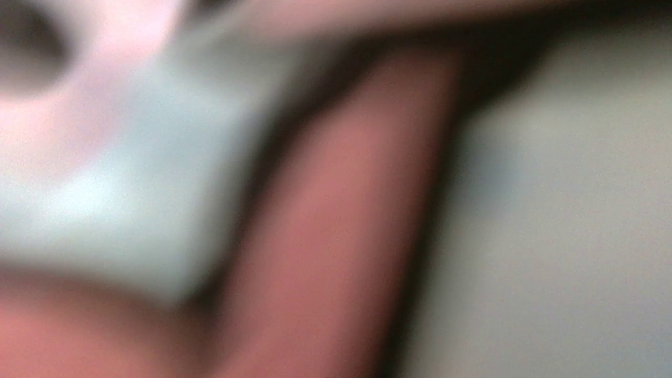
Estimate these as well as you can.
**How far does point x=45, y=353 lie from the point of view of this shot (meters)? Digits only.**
0.058

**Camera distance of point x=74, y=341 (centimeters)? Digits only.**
5.9

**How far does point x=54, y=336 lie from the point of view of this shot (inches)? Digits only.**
2.2

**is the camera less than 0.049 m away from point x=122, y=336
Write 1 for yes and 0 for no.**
0

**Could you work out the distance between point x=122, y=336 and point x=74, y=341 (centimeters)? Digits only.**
1.6

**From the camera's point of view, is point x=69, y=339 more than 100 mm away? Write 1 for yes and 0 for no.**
0

